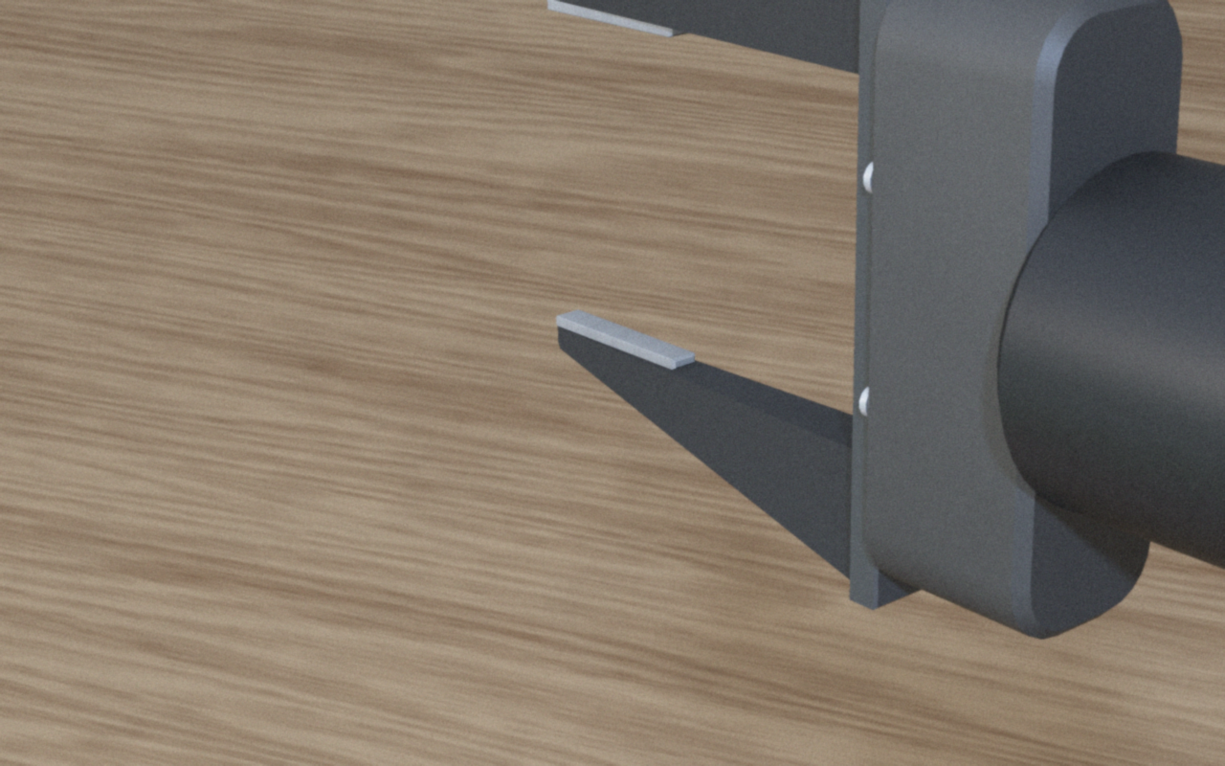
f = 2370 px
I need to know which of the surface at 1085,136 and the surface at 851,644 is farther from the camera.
the surface at 851,644
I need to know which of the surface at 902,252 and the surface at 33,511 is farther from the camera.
the surface at 33,511
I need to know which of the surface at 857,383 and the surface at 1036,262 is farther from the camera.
the surface at 857,383
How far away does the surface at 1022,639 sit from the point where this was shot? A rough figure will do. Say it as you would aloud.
one hundred fifty-two centimetres
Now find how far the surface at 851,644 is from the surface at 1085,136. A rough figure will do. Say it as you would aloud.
one hundred twenty-four centimetres
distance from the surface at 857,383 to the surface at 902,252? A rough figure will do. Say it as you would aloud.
three centimetres
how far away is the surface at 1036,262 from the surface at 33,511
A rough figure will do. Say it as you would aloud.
one hundred forty-eight centimetres
